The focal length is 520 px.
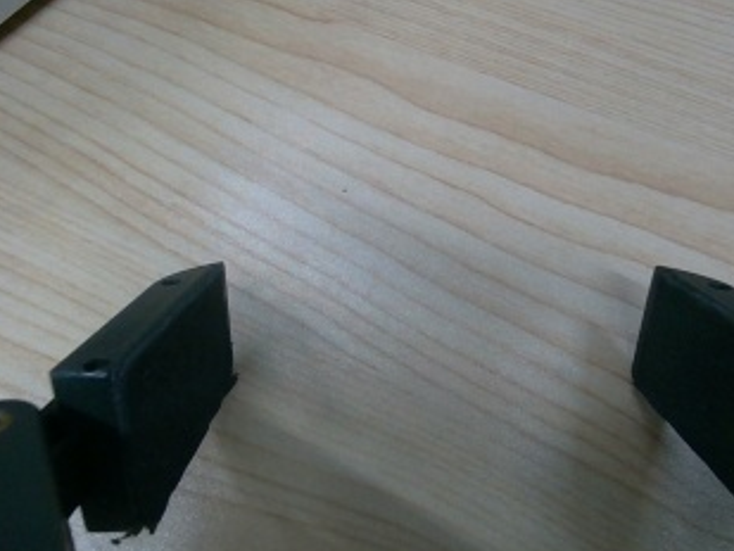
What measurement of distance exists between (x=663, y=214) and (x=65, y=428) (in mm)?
121

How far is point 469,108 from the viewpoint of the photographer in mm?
132

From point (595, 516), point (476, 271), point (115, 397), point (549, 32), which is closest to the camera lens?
point (115, 397)

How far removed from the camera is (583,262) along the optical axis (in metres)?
0.110

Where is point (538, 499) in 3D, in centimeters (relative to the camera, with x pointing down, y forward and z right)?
(3.9, 8.9, 3.0)

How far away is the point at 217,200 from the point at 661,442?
0.105 m

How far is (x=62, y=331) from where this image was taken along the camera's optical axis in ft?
0.352

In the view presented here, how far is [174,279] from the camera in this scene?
0.284 feet

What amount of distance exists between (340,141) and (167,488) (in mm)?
87

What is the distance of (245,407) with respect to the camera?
99mm

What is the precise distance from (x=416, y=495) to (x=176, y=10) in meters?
0.148

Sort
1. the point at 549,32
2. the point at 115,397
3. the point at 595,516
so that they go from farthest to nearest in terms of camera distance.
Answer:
the point at 549,32, the point at 595,516, the point at 115,397

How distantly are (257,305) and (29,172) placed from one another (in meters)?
0.069

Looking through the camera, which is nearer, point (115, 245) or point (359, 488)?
point (359, 488)

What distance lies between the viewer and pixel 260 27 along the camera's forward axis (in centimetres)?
14.9

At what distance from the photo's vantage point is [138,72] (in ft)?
0.465

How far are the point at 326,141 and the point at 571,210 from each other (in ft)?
0.199

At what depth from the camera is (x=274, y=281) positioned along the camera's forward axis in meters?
0.111

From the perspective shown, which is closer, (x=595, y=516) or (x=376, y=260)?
(x=595, y=516)

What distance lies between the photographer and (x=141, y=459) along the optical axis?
66 millimetres

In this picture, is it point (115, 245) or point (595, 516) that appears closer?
point (595, 516)

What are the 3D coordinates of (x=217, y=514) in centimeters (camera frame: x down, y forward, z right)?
(4.2, 9.0, -2.6)

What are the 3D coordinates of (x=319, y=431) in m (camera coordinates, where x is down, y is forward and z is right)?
(0.029, 0.096, -0.009)
